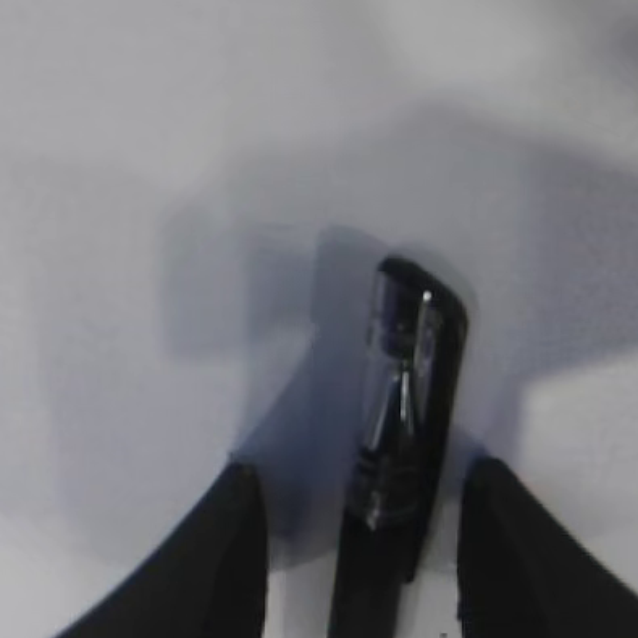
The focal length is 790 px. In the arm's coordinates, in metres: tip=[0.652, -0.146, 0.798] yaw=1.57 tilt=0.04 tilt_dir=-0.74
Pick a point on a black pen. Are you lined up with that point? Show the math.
Black pen: pixel (402, 399)
Going straight down, the gripper lands at: (357, 486)
Error right in the picture ≈ 0.006 m
Error up in the picture ≈ 0.019 m
Picture right, in the arm's axes = (cos(yaw), sin(yaw)) = (cos(1.57), sin(1.57)) = (0.001, 1.000)
Picture up, in the arm's axes = (-sin(yaw), cos(yaw)) = (-1.000, 0.001)
Move = error right * picture right + error up * picture up = 0.006 * (0.001, 1.000) + 0.019 * (-1.000, 0.001) = (-0.019, 0.006) m
Target = tip + move = (0.652, -0.146) + (-0.019, 0.006) = (0.633, -0.140) m
Length of the move = sqrt((-0.019)^2 + 0.006^2) = 0.01992 m
Lined up (within 0.02 m)? 0.01992 < 0.02, so yes
